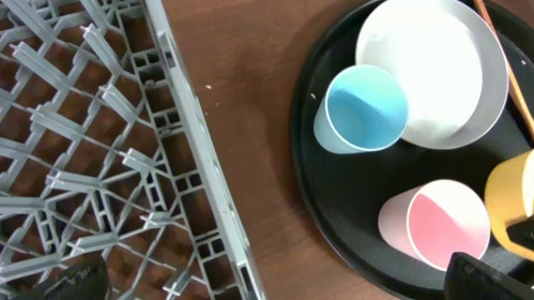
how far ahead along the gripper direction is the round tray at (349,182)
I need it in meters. 0.252 meters
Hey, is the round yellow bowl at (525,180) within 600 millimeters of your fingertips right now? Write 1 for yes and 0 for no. 1
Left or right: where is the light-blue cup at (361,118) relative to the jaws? right
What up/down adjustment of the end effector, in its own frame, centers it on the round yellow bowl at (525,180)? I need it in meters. 0.099 meters down
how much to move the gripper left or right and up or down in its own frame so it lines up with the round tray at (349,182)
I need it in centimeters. 7.5 centimeters to the right; 12.4 centimeters down
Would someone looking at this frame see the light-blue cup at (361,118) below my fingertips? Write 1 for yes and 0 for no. 0
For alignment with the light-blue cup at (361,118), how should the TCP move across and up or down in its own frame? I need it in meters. 0.084 meters to the right; 0.055 meters down
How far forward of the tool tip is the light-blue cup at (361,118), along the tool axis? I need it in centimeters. 26.5 centimeters
